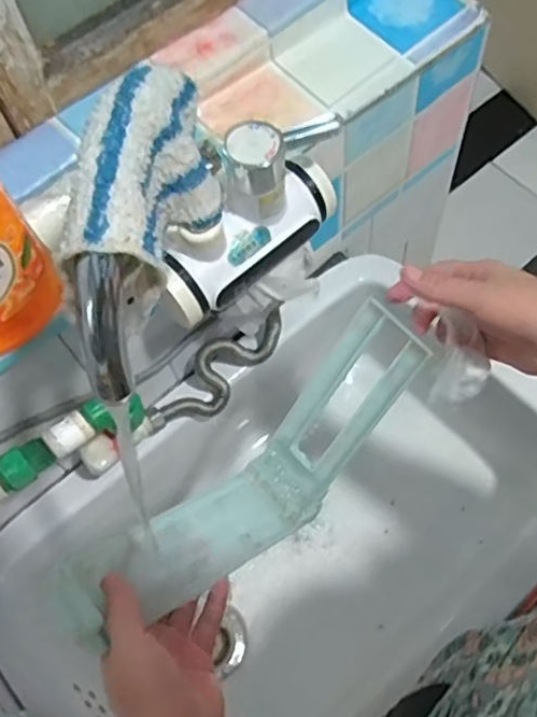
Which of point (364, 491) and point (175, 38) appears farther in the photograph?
point (364, 491)

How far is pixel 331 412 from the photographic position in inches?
37.40

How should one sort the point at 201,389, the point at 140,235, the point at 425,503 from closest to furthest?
the point at 140,235, the point at 201,389, the point at 425,503

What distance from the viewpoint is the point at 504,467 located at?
0.843 meters

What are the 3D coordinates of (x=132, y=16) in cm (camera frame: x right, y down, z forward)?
(-11.6, -29.4, 59.3)

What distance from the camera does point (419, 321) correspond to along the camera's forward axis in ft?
1.581

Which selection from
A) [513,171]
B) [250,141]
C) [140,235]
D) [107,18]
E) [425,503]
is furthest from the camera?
[513,171]

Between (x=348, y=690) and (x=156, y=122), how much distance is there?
2.222 feet

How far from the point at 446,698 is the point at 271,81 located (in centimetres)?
53.3

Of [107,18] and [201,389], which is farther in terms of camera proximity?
[201,389]

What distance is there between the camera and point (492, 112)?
1795 mm

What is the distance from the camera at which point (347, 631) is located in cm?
78.4

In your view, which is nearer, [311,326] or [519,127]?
[311,326]

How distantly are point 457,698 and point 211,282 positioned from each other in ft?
1.114

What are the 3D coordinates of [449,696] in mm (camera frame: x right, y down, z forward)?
(101, 189, 358)

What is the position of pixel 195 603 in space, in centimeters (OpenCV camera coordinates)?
(-5.0, 16.9, 45.2)

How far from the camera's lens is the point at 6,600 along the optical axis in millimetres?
653

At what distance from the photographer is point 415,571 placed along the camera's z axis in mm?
802

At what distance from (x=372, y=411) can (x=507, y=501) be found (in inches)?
17.64

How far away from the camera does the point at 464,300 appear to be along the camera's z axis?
1.397 ft

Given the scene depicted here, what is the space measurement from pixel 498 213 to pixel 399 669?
1208 millimetres

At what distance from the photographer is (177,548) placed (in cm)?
46.9

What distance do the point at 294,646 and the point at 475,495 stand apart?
0.969ft
